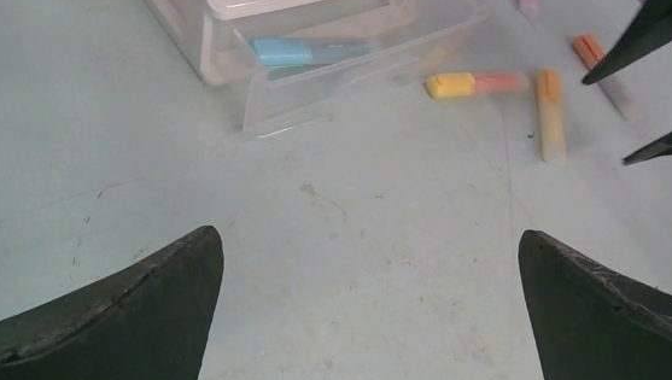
(1) Let me know the depth of the point at <656, 298>.
Solution: 9.0 centimetres
(2) Can you tell how far the blue marker at pixel <311, 51> is from the camera?
Solution: 42.1 centimetres
(3) Tell me whether the point at <426, 98> is closer to the camera than the point at <39, 44>. (Y/N)
Solution: N
(4) How far from the point at <198, 98> is the blue marker at pixel <311, 51>?
Solution: 9.7 centimetres
